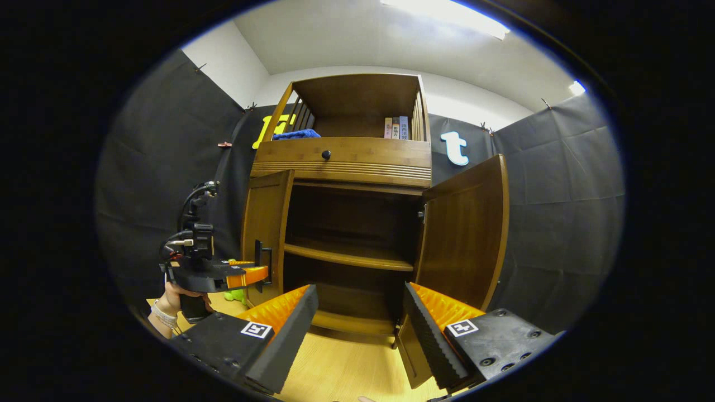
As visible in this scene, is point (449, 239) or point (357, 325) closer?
point (449, 239)

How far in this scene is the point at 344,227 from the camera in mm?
812

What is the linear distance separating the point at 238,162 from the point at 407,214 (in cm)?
112.1

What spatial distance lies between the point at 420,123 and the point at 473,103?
1.421 m

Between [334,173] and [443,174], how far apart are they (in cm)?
72.1

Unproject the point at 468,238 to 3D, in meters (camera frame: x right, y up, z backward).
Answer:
(0.151, -0.052, -0.211)

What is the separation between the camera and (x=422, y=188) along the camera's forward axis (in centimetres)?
43.6

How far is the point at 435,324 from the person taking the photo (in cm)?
7.3

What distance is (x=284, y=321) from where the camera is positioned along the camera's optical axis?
0.262ft

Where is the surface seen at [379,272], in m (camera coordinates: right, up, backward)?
(0.098, -0.360, -0.791)

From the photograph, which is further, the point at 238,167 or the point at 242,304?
the point at 238,167

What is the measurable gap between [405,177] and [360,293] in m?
0.653

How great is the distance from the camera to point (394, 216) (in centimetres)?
79.4

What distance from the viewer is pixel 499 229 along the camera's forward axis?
0.473ft

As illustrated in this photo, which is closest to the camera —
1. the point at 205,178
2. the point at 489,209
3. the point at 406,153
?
the point at 489,209

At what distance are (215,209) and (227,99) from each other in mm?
936

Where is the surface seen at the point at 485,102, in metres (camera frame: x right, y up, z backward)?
(1.387, 1.274, -1.276)

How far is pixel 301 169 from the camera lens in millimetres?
489

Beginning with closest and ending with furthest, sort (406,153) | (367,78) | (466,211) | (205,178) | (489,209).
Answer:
(489,209), (466,211), (406,153), (367,78), (205,178)

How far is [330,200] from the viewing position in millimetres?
843

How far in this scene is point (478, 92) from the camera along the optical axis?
4.334ft

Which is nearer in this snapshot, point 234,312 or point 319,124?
point 234,312

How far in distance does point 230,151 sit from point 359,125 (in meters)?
0.934
